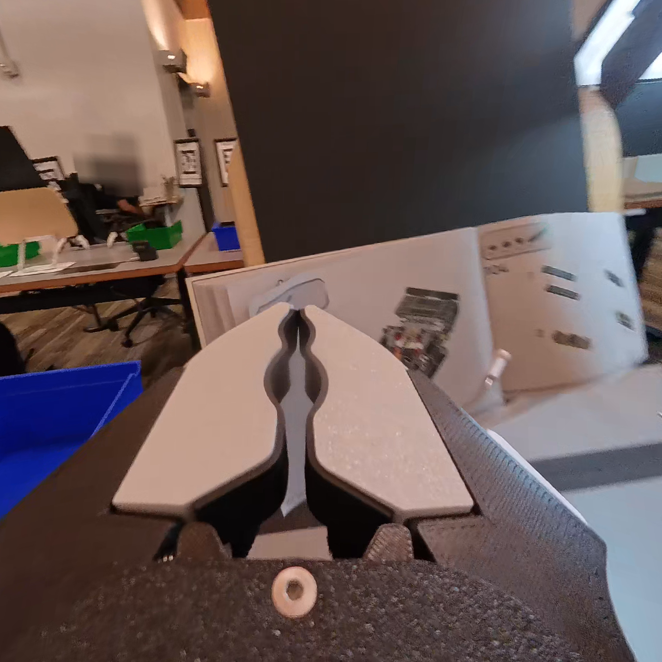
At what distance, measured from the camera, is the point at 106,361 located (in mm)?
2255

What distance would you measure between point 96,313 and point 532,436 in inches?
122.53

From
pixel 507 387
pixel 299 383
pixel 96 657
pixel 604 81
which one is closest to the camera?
pixel 96 657

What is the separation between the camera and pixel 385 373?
0.10 meters

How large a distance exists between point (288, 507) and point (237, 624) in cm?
17.1

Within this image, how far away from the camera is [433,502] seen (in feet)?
0.22

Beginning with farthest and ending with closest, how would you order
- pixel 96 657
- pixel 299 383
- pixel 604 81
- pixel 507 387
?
pixel 604 81 > pixel 507 387 > pixel 299 383 > pixel 96 657

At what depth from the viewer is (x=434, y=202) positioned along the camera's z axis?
0.25m

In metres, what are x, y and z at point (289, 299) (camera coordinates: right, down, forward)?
(-0.022, -0.016, 0.191)

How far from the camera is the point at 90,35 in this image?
339.9 cm

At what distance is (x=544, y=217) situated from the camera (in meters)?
0.27

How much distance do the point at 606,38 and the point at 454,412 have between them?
0.47 meters

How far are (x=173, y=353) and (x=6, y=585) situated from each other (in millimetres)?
2453

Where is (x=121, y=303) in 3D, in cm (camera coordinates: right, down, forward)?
(-191.3, -24.4, 324.2)

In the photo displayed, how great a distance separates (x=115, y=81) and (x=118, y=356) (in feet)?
9.92

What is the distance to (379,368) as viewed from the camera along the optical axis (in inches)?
3.81

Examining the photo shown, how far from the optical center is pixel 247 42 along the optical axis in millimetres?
198

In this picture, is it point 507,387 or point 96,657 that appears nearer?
point 96,657

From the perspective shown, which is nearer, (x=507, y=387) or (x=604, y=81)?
(x=507, y=387)

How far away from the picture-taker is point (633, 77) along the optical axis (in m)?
0.34

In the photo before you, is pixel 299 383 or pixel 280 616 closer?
pixel 280 616

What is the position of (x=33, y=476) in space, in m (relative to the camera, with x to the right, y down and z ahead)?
(-0.382, 0.187, 0.443)

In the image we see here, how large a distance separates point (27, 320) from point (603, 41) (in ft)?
12.82
